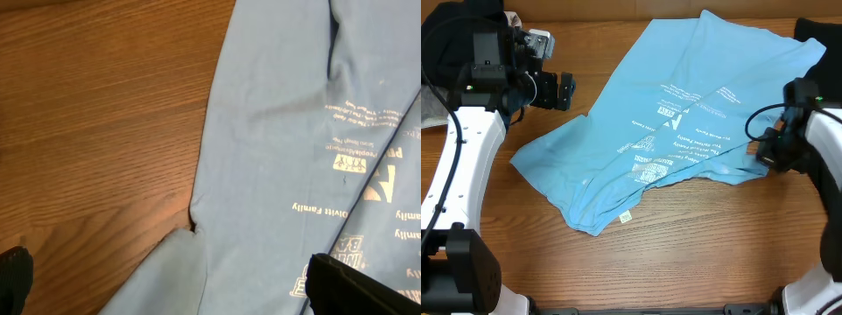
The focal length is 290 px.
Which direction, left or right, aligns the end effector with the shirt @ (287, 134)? right
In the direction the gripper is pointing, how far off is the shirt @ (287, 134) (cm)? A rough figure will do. 24 centimetres
